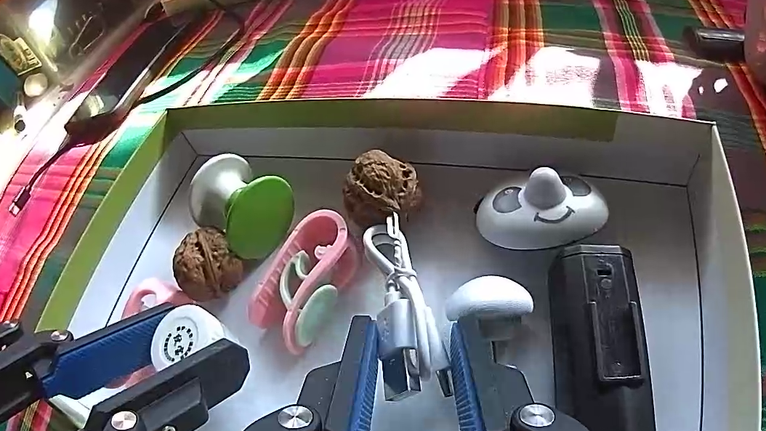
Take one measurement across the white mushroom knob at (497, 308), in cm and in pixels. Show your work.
Real size ≈ 2.1 cm
Endpoints: (457, 288), (520, 320)
Size in the image = sqrt((520 - 457)^2 + (320 - 288)^2) = 71 px
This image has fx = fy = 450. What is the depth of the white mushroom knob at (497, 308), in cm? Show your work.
Depth = focal length * real size / size in the image = 450 * 2.1 / 71 = 13.3 cm
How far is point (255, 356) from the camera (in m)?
0.15
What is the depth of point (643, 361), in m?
0.10
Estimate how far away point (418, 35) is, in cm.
25.5
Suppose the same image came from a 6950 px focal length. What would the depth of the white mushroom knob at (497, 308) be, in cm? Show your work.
Depth = focal length * real size / size in the image = 6950 * 2.1 / 71 = 205.6 cm
